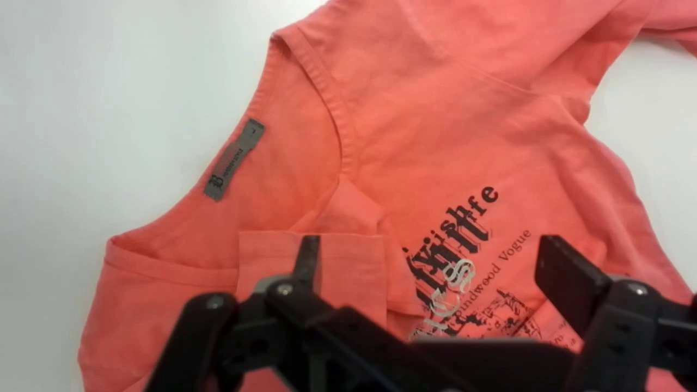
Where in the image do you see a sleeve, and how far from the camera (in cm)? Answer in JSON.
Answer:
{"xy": [353, 288], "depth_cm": 28.3}

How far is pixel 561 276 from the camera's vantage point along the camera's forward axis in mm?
140

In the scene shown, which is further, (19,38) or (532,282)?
(532,282)

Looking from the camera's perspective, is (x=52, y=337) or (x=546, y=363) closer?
(x=546, y=363)

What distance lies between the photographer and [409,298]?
303mm

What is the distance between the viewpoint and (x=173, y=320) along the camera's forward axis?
0.289 m

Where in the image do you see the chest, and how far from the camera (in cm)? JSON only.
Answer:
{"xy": [533, 175], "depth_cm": 31.5}

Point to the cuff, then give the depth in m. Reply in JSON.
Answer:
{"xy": [349, 245], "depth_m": 0.277}

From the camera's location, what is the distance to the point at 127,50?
0.274 metres

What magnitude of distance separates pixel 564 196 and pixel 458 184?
8.8 centimetres

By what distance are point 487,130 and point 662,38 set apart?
156mm

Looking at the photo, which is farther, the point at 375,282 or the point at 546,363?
the point at 375,282

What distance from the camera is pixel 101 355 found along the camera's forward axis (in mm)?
283

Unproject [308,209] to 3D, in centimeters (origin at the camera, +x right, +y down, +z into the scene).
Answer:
(-3.1, 1.0, 29.8)

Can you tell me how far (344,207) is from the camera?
288 millimetres

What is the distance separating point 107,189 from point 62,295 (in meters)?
0.084

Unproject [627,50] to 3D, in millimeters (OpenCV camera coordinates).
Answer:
(215, -113, 309)

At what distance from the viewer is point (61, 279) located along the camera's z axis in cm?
28.4

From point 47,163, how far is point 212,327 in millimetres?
255

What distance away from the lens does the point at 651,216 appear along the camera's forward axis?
0.331m
